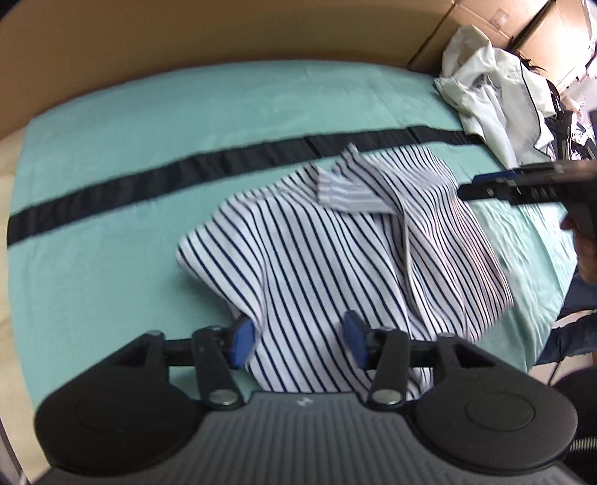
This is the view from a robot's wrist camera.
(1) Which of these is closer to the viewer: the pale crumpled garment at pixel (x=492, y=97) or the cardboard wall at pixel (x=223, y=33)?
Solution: the cardboard wall
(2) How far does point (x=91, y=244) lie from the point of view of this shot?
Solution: about 171 millimetres
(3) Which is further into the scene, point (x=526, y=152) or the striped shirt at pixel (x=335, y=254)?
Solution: point (x=526, y=152)
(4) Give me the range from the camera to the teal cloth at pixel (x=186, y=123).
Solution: about 238 millimetres
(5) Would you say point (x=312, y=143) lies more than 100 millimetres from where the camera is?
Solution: yes
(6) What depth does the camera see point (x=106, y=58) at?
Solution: about 189 millimetres
